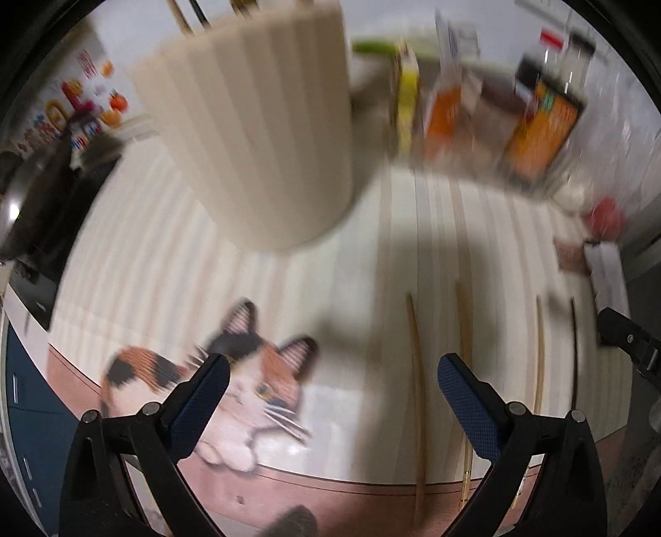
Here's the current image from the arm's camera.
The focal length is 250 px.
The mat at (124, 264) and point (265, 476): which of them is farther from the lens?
The mat at (124, 264)

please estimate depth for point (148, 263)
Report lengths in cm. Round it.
About 26 cm

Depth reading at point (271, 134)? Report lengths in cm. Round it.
About 12 cm

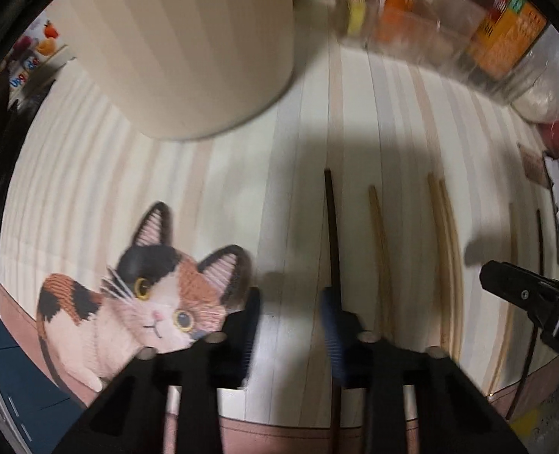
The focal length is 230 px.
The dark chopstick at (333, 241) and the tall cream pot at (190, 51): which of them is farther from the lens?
The dark chopstick

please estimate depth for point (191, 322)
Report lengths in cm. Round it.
About 14 cm

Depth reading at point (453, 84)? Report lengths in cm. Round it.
About 17 cm

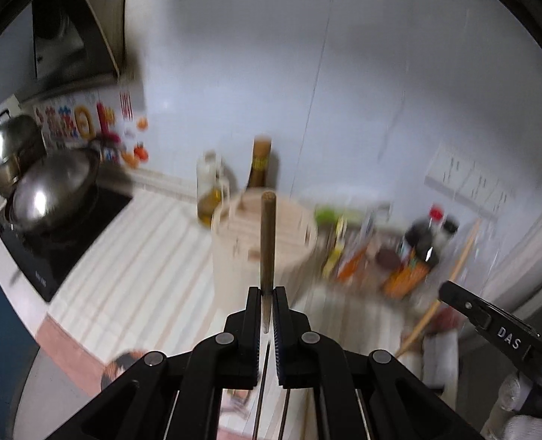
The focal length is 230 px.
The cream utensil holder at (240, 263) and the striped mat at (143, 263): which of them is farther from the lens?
The striped mat

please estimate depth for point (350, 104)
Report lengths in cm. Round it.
About 36 cm

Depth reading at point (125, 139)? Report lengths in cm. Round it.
About 55 cm

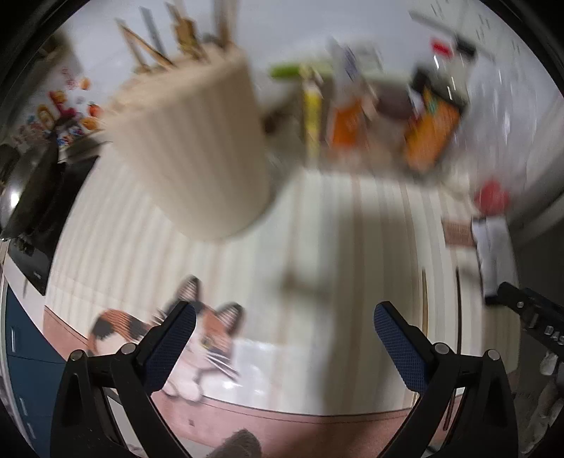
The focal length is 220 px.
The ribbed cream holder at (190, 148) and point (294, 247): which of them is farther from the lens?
Point (294, 247)

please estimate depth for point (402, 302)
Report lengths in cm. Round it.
About 24 cm

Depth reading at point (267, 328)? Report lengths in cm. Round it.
About 24 cm

